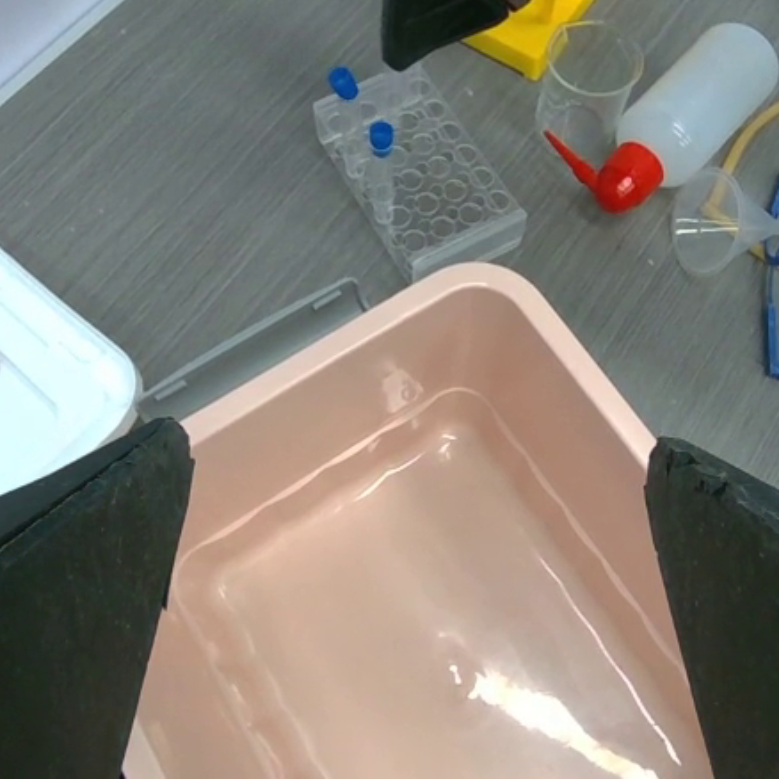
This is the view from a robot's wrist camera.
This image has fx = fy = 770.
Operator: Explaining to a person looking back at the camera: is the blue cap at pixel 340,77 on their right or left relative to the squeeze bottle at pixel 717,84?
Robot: right
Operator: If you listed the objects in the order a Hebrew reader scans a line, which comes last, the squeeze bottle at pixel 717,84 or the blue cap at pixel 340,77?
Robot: the blue cap
